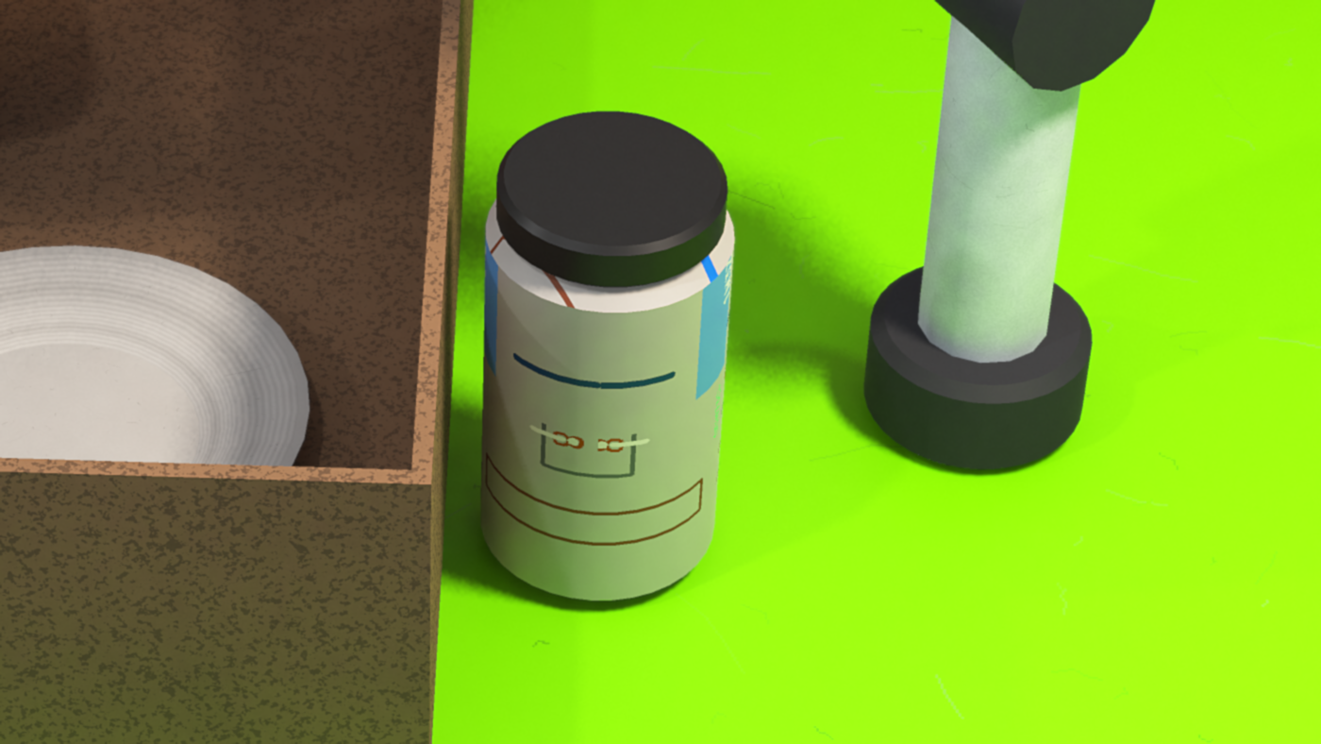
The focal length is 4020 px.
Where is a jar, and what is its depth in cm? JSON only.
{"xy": [604, 354], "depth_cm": 112.9}
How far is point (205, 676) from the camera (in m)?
1.106
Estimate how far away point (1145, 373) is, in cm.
129.0
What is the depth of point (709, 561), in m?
1.215
